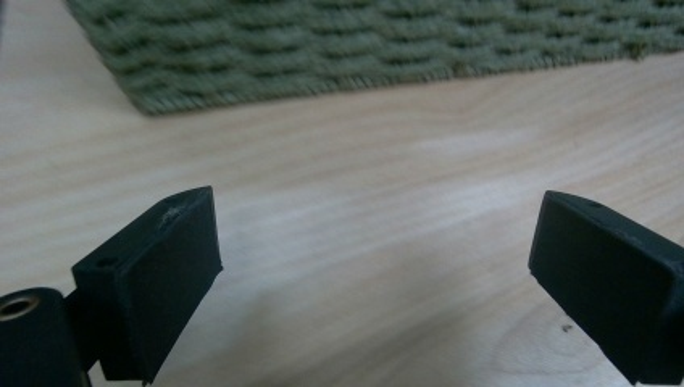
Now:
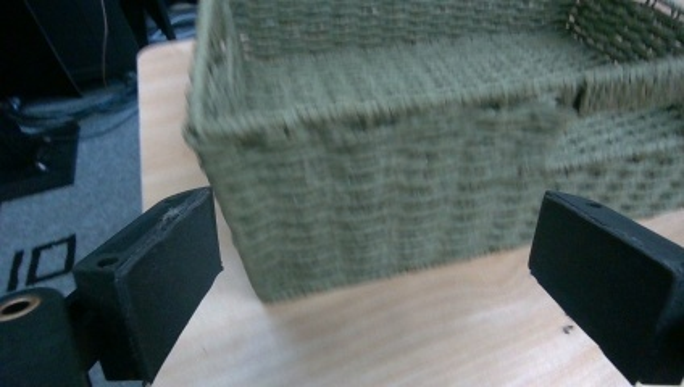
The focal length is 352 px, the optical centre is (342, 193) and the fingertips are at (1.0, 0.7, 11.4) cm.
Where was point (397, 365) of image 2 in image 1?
[307, 192]
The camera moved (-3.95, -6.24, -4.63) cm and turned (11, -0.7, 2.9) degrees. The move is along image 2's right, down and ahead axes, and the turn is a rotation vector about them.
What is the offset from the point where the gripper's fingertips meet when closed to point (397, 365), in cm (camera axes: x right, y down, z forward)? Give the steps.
In image 1: (307, 192)
Lens distortion: small
Corrected for the turn = (307, 192) rotated by (-11, 0.7, -2.9) degrees = (312, 262)
Parallax in y = 262 - 365 = -103 px
Pixels from centre = 262 - 193 = 69 px
Depth = (focal length * move down - pixels from centre * move ahead) / parallax = (352 * (-6.24) - 69 * (-4.63)) / (-103) = (-2196.48 - (-319.47)) / (-103) = -1877.01 / (-103) = 18.2 cm
Right of the camera = (x - centre x) * depth / focal length = (397 - 342) * 18.2 / 352 = 2.8 cm
Down from the camera = (y - centre y) * depth / focal length = (365 - 193) * 18.2 / 352 = 8.9 cm
From the fingertips = (right, down, depth) - fingertips = (2.8, 8.9, 18.2) - (1.0, 0.7, 11.4) = (1.8, 8.2, 6.8) cm
Between the fingers? no
